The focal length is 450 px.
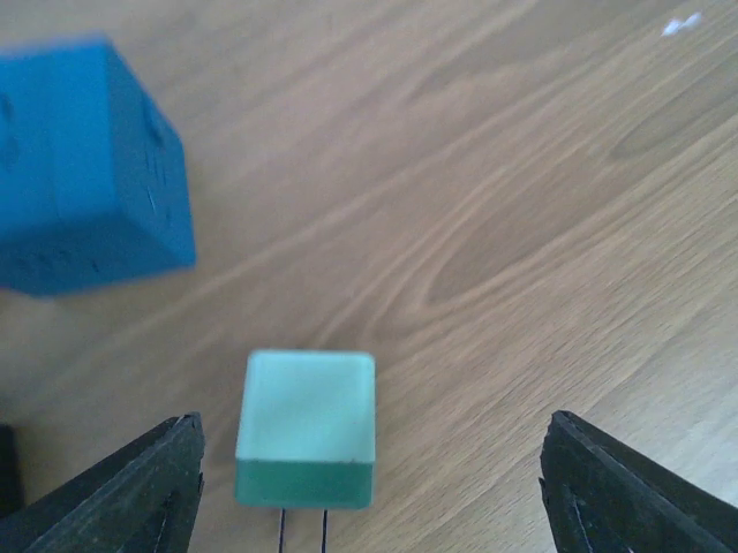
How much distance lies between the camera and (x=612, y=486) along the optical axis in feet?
0.223

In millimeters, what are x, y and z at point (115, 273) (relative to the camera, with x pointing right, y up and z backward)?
(-90, 3, -160)

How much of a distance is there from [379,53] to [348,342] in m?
0.129

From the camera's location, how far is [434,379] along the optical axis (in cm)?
16.2

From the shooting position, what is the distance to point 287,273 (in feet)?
0.568

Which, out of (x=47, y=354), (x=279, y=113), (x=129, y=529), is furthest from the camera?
(x=279, y=113)

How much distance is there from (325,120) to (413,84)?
0.042 m

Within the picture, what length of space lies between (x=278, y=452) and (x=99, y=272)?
0.089m

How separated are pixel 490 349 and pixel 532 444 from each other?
3.5cm

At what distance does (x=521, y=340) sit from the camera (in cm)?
16.5

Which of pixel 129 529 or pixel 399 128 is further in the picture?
pixel 399 128

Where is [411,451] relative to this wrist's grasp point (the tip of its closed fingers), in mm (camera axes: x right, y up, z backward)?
(14, -24, -60)

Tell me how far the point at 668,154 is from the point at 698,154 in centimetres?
1.2

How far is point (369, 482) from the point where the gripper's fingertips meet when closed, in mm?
42

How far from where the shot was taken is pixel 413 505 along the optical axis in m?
0.151

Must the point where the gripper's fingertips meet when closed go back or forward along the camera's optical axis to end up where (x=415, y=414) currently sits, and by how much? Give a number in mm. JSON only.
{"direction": "forward", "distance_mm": 63}

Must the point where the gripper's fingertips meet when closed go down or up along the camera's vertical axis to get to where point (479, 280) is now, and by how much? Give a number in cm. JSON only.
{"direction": "up", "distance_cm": 3.5}

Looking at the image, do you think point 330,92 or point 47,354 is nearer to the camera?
point 47,354

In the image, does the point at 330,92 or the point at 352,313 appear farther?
the point at 330,92

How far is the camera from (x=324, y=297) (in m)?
0.170

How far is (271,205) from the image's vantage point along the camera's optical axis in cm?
18.1

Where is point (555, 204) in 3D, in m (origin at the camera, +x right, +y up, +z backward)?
(0.075, 0.031, -0.179)

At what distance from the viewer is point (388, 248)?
175 millimetres

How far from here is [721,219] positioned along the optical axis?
177 mm

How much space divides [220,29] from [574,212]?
0.576 feet

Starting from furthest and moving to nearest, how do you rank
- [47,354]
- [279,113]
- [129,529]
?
[279,113] → [47,354] → [129,529]

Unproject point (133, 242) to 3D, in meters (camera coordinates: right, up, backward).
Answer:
(-0.072, 0.012, -0.139)
